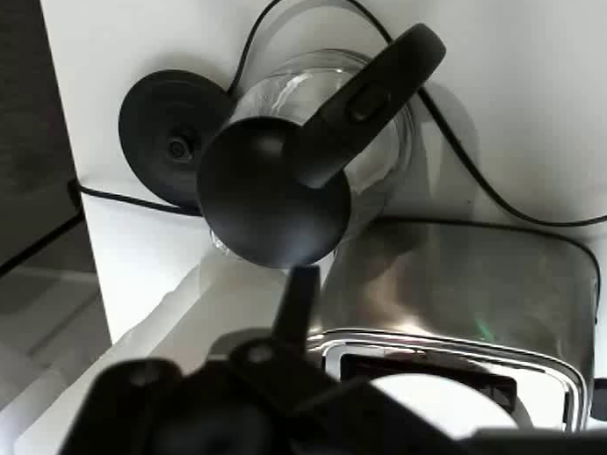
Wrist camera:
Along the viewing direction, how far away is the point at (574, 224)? About 58.7 cm.
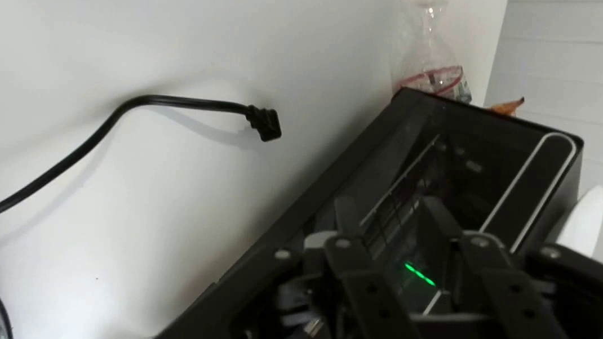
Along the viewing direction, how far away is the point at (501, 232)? About 30.3 cm.
